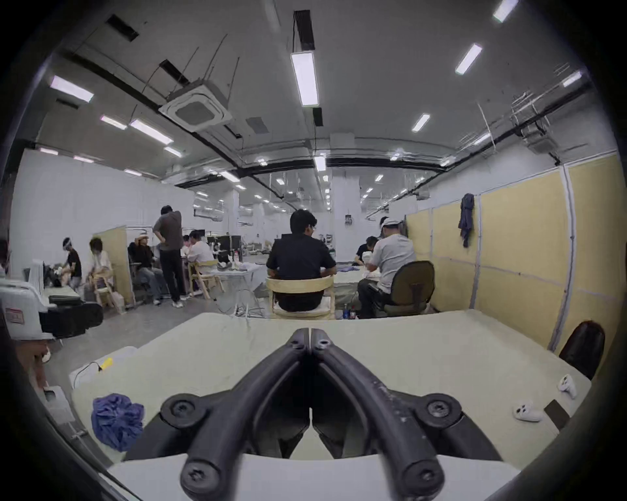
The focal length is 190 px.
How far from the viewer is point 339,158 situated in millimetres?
5883

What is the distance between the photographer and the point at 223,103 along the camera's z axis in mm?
2260

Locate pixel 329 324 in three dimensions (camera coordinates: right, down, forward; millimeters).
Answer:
(90, 438, 1043)

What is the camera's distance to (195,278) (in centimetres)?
297.8

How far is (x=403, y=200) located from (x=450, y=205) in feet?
5.54

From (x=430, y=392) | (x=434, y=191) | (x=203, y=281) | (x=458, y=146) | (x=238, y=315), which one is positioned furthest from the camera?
(x=434, y=191)

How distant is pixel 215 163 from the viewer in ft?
20.57

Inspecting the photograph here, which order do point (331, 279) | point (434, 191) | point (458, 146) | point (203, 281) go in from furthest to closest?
point (434, 191)
point (458, 146)
point (203, 281)
point (331, 279)

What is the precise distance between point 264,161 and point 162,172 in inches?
240.76

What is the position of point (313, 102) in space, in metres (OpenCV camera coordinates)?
(-0.009, -2.551, 2.519)

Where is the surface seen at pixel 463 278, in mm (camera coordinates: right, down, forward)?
(1532, 285, 1486)

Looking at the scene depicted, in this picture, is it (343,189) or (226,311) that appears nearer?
(226,311)

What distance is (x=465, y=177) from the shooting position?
536.6cm

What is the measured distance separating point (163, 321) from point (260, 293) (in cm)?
146.9

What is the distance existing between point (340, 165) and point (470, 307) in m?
5.87

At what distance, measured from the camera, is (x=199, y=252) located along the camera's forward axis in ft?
9.51

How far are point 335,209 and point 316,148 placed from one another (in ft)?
8.17

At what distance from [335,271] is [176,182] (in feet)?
29.11

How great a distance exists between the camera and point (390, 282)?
1499 mm

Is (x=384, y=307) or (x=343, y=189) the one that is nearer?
(x=384, y=307)

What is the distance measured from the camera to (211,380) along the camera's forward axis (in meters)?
0.52

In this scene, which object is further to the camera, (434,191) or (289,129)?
(434,191)

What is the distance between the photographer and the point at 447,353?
1.939 feet
